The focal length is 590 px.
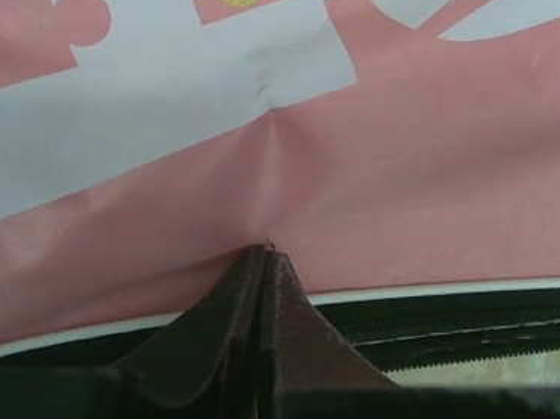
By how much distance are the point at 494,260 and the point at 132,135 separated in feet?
0.367

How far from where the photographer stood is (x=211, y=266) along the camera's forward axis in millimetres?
161

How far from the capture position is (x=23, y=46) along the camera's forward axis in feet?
0.453

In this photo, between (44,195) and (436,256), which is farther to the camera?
(436,256)

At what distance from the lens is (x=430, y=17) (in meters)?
0.158

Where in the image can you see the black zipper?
(530, 321)

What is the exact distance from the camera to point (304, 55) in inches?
6.31

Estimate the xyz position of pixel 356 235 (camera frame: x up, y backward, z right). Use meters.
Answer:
(-0.007, -0.174, 0.023)

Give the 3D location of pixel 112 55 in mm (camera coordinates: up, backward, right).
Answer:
(38, -145, -42)

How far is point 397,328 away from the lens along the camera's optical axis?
17.1 centimetres

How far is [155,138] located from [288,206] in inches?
1.64

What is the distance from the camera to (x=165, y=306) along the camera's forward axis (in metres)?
0.162

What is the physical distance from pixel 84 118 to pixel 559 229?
0.461 feet

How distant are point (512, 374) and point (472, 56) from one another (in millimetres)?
97

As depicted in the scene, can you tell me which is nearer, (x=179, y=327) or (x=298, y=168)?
(x=179, y=327)

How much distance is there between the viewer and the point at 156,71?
0.493 ft

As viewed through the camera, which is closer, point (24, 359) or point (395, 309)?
point (24, 359)

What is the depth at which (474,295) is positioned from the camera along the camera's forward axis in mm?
179
